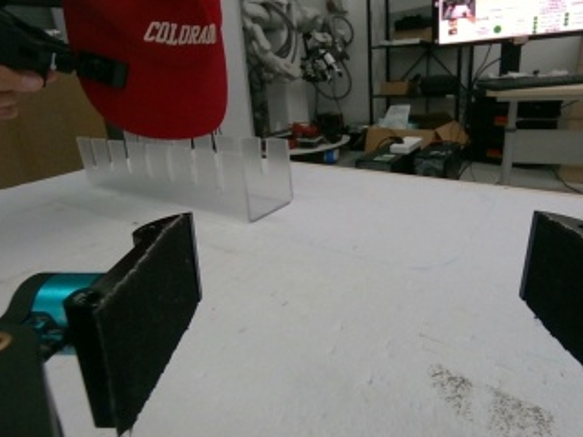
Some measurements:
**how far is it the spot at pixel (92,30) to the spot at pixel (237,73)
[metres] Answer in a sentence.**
The spot at pixel (92,30) and the spot at pixel (237,73) sit about 2.20 m from each other.

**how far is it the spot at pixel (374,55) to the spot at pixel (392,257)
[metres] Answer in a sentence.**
The spot at pixel (374,55) and the spot at pixel (392,257) sit about 3.39 m from each other.

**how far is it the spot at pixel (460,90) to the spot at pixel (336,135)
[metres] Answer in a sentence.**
The spot at pixel (460,90) and the spot at pixel (336,135) sit about 1.02 m from each other.

